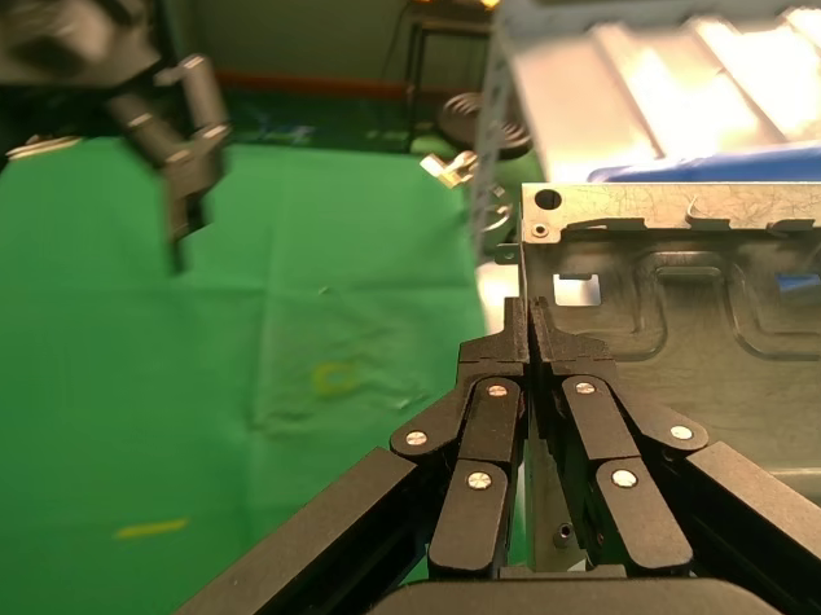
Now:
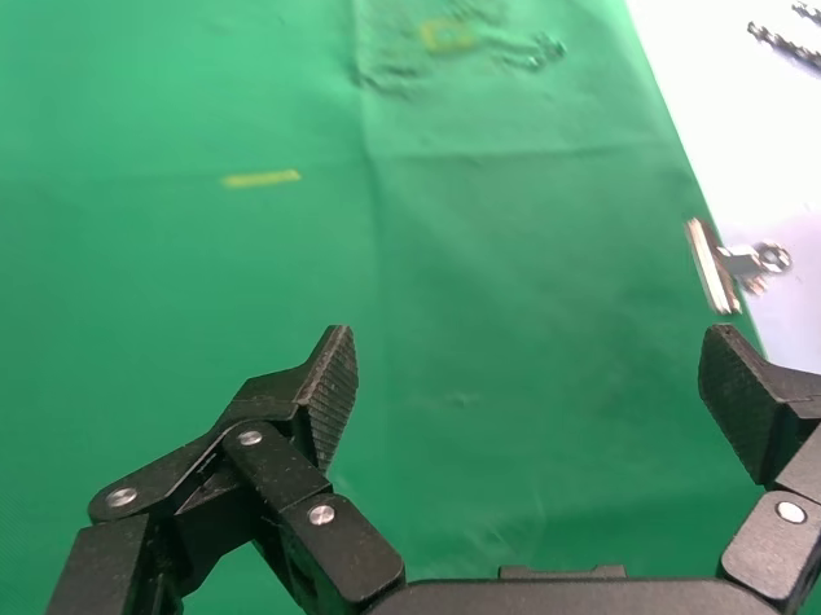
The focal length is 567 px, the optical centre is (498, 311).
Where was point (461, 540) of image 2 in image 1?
out of view
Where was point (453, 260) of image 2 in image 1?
out of view
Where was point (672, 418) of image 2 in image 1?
out of view
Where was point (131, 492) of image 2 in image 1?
on the gripper
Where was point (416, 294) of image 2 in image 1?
out of view
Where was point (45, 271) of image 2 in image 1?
out of view
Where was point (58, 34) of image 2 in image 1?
out of view
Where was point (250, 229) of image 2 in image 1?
out of view
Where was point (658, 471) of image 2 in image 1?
out of view
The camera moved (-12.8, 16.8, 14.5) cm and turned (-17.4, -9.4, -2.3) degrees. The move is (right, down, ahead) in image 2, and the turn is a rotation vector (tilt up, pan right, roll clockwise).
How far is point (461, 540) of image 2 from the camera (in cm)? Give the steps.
Same point in image 1: out of view, so can't triangulate
Estimated depth ≈ 29.3 cm
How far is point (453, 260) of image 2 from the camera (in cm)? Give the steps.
Same point in image 1: out of view, so can't triangulate
Estimated depth ≈ 35.8 cm
